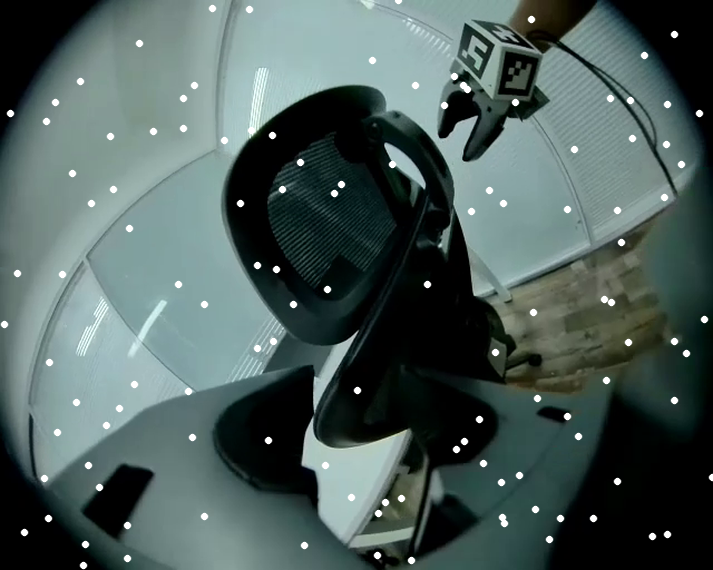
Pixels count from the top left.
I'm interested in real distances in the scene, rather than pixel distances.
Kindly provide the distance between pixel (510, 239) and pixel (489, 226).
The real-world distance between pixel (510, 239) and pixel (489, 226) is approximately 5.9 in.
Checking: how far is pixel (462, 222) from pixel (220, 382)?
The distance from pixel (462, 222) to pixel (220, 382) is 55.1 in.
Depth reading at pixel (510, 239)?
Measured from the camera, pixel (510, 239) is 27.2 in away.
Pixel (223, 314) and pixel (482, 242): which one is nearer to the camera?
Of pixel (223, 314) and pixel (482, 242), the shallower in depth is pixel (223, 314).
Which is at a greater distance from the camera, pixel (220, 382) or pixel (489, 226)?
Given pixel (220, 382) and pixel (489, 226), the farther one from the lens is pixel (489, 226).
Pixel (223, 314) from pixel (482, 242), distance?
As the crow flies, pixel (223, 314) to pixel (482, 242) is 54.0 in.
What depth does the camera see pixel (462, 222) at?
The distance between the camera and pixel (462, 222) comes out to 29.8 in.
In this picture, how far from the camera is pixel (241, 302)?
The distance between the camera and pixel (241, 302) comes out to 28.5 in.
